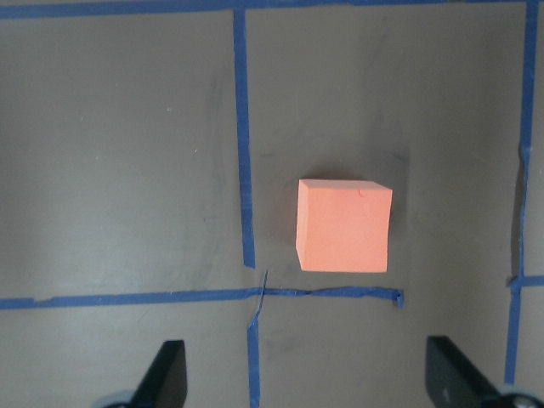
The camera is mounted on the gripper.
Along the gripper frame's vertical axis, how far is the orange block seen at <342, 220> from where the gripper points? It's 3.5 centimetres up in the gripper's frame.
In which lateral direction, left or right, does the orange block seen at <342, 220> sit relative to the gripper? Going by the photo, right.
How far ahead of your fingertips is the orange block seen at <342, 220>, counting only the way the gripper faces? 12.0 centimetres along the approach axis.
